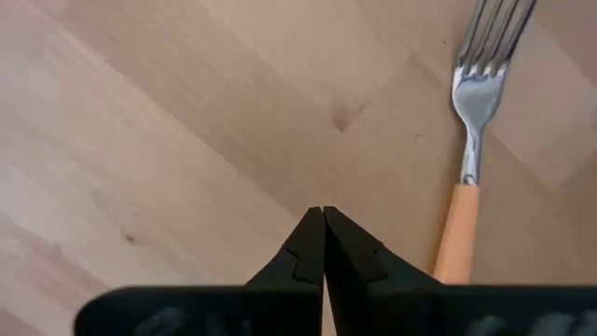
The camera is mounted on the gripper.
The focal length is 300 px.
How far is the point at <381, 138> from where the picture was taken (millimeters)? Approximately 133 mm
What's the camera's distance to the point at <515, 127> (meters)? Approximately 0.130 m
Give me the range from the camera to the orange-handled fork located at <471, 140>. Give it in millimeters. Approximately 131 mm
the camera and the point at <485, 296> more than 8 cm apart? No
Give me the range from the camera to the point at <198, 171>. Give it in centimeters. Approximately 13.8 cm
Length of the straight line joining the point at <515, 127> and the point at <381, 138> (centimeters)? Approximately 5.8 cm
